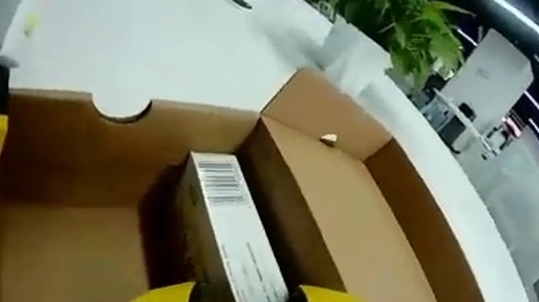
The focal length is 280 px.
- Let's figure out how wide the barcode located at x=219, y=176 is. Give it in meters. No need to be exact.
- about 0.02 meters
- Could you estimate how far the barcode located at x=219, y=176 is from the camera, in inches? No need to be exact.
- about 6 inches
